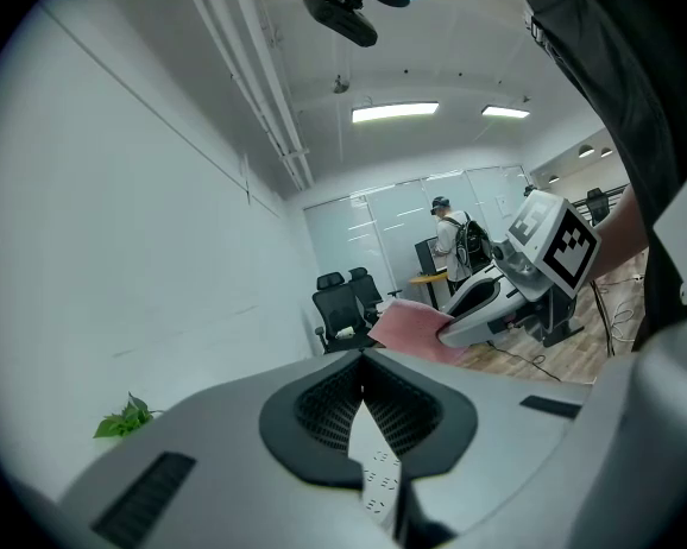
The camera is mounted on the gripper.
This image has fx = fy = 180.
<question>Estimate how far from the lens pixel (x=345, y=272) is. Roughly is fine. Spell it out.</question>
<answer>two hundred ninety centimetres</answer>
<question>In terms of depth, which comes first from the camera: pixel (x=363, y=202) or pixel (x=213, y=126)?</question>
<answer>pixel (x=213, y=126)</answer>
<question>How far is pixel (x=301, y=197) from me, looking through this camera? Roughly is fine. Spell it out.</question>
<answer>two hundred eighty-four centimetres</answer>
